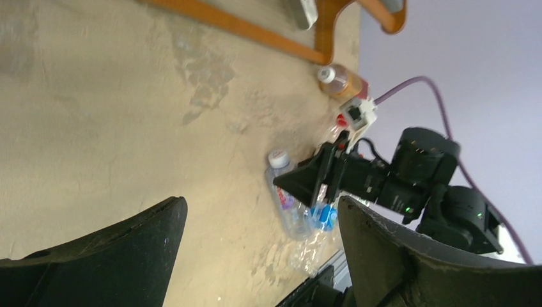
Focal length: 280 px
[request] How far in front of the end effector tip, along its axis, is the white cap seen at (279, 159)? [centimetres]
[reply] 24.2 cm
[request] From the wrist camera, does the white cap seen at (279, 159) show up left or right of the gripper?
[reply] right
